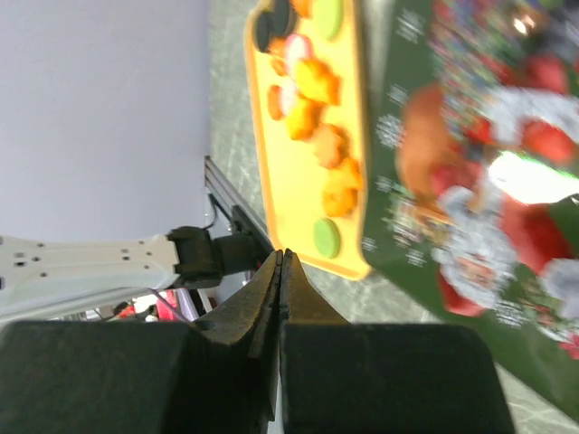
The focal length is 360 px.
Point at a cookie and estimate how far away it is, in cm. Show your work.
Location: (313, 91)
Edge pixels: (317, 59), (317, 101)
Span in pixels = 101 - 59 = 42 px
Real span: about 4.0 cm
Distance = focal length * real span / span in pixels = 360 * 4.0 / 42 = 34.3 cm
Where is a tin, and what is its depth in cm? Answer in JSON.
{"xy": [470, 182], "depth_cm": 15.7}
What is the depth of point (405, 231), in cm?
19.8
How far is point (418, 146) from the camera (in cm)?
18.0
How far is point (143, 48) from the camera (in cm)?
61.9
